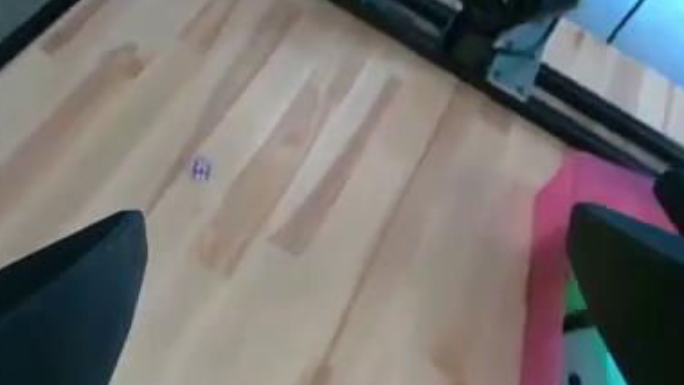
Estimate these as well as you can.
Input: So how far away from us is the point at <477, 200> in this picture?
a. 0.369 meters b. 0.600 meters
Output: b
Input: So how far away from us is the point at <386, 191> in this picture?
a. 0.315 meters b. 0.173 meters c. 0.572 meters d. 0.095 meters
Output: c
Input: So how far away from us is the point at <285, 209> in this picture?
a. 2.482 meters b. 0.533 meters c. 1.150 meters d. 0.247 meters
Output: b
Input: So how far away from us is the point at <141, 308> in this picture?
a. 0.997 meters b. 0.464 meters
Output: b
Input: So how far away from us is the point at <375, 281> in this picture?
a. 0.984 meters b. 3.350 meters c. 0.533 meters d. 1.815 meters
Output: c
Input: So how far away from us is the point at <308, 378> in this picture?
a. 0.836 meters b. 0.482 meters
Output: b
